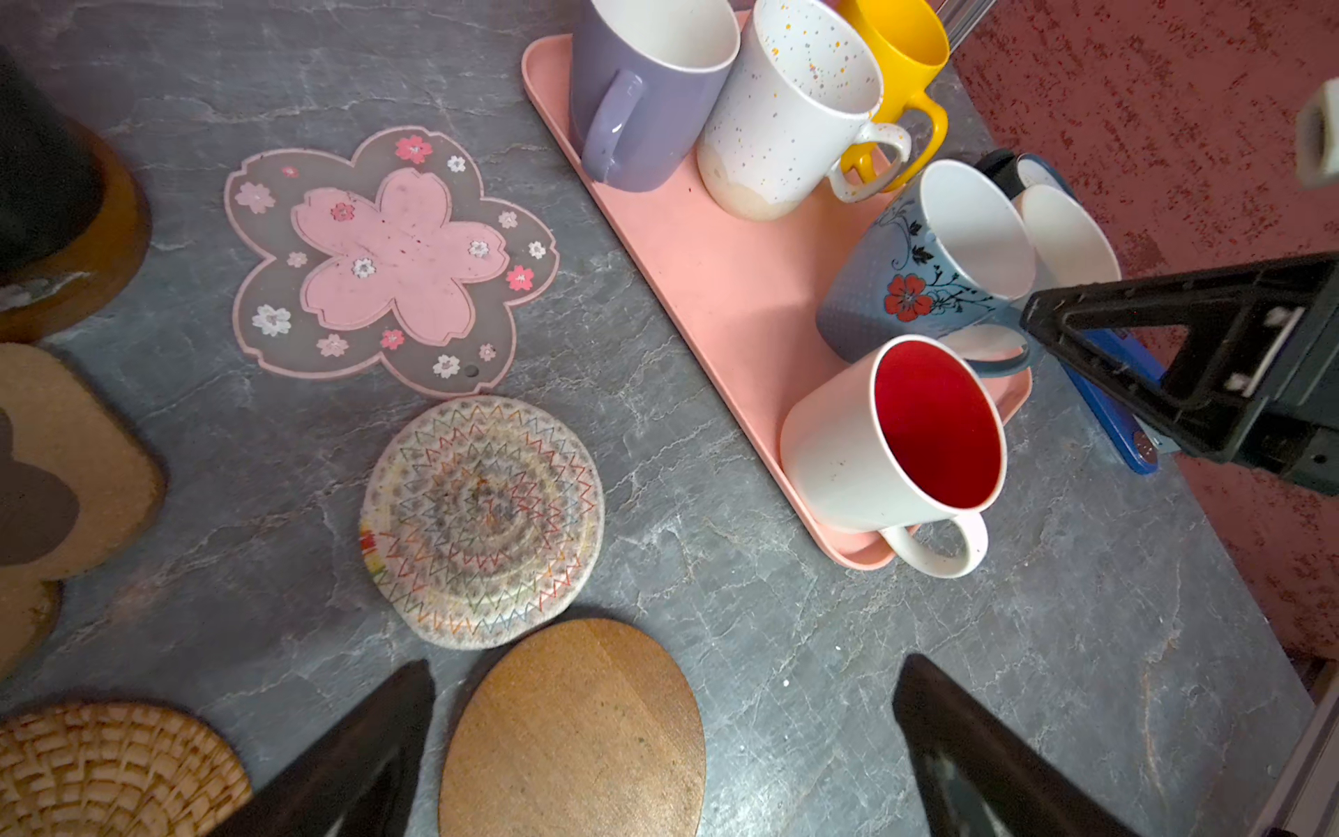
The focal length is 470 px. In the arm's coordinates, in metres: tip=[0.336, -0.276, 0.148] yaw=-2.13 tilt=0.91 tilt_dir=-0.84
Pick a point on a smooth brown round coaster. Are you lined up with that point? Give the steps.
Smooth brown round coaster: at (579, 745)
Spot straight below the gripper: (561, 654)
Offset right in the picture ~ 0.009 m
Offset up in the picture ~ -0.032 m
Picture right, in the arm's axes = (cos(yaw), sin(yaw)) = (cos(-2.13), sin(-2.13)) = (-0.531, -0.848)
Picture up, in the arm's axes = (-sin(yaw), cos(yaw)) = (0.848, -0.531)
Move = offset right * picture right + offset up * picture up = 0.009 * (-0.531, -0.848) + (-0.032) * (0.848, -0.531) = (-0.032, 0.009) m
Target = tip + move = (0.336, -0.276) + (-0.032, 0.009) = (0.304, -0.267) m
Distance to move = sqrt((-0.032)**2 + 0.009**2) = 0.033 m
Lined up (within 0.02 m)? 0.033 >= 0.02, so no
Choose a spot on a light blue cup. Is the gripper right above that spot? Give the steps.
Light blue cup: at (941, 263)
Spot straight below the gripper: (561, 654)
Offset right in the picture ~ 0.164 m
Offset up in the picture ~ 0.169 m
Picture right, in the arm's axes = (cos(yaw), sin(yaw)) = (cos(-2.13), sin(-2.13)) = (-0.531, -0.848)
Picture up, in the arm's axes = (-sin(yaw), cos(yaw)) = (0.848, -0.531)
Move = offset right * picture right + offset up * picture up = 0.164 * (-0.531, -0.848) + 0.169 * (0.848, -0.531) = (0.056, -0.229) m
Target = tip + move = (0.336, -0.276) + (0.056, -0.229) = (0.392, -0.505) m
Distance to move = sqrt(0.056**2 + (-0.229)**2) = 0.236 m
Lined up (within 0.02 m)? 0.236 >= 0.02, so no
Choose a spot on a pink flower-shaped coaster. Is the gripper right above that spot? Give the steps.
Pink flower-shaped coaster: at (397, 271)
Spot straight below the gripper: (561, 654)
Offset right in the picture ~ -0.096 m
Offset up in the picture ~ 0.167 m
Picture right, in the arm's axes = (cos(yaw), sin(yaw)) = (cos(-2.13), sin(-2.13)) = (-0.531, -0.848)
Picture up, in the arm's axes = (-sin(yaw), cos(yaw)) = (0.848, -0.531)
Move = offset right * picture right + offset up * picture up = -0.096 * (-0.531, -0.848) + 0.167 * (0.848, -0.531) = (0.193, -0.007) m
Target = tip + move = (0.336, -0.276) + (0.193, -0.007) = (0.529, -0.283) m
Distance to move = sqrt(0.193**2 + (-0.007)**2) = 0.193 m
Lined up (within 0.02 m)? 0.193 >= 0.02, so no
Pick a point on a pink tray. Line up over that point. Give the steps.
Pink tray: at (741, 277)
Spot straight below the gripper: (561, 654)
Offset right in the picture ~ 0.104 m
Offset up in the picture ~ 0.214 m
Picture right, in the arm's axes = (cos(yaw), sin(yaw)) = (cos(-2.13), sin(-2.13)) = (-0.531, -0.848)
Picture up, in the arm's axes = (-sin(yaw), cos(yaw)) = (0.848, -0.531)
Move = offset right * picture right + offset up * picture up = 0.104 * (-0.531, -0.848) + 0.214 * (0.848, -0.531) = (0.126, -0.202) m
Target = tip + move = (0.336, -0.276) + (0.126, -0.202) = (0.462, -0.478) m
Distance to move = sqrt(0.126**2 + (-0.202)**2) = 0.238 m
Lined up before the move (within 0.02 m)? 0.238 >= 0.02, so no
